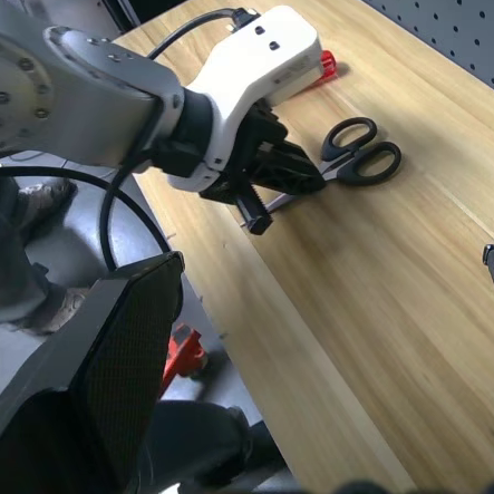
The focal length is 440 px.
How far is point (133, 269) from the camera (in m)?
0.088
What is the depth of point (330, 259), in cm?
31.1
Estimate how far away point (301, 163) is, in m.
0.304
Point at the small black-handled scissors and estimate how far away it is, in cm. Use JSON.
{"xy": [341, 165], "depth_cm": 34.9}
